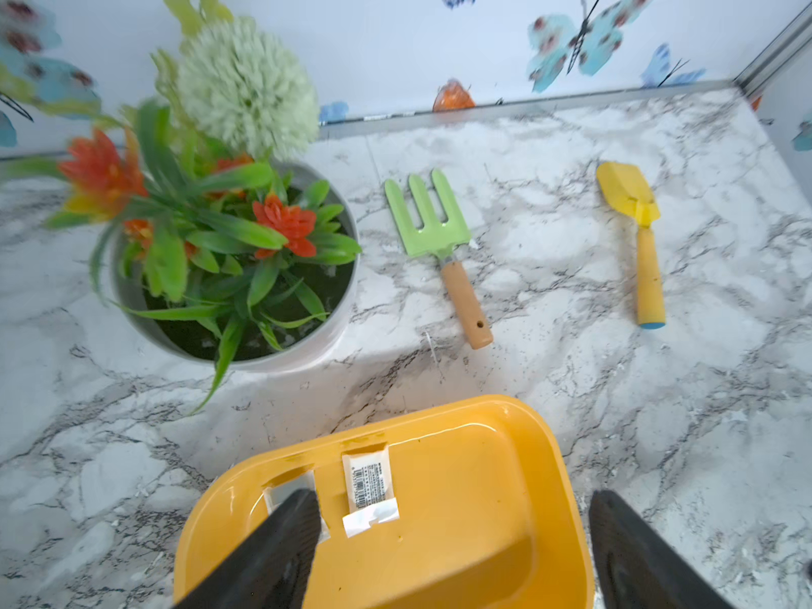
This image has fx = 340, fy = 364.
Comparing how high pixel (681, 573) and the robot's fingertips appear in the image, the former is lower.
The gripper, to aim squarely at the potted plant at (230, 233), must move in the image up.
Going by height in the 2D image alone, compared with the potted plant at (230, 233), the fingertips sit lower.
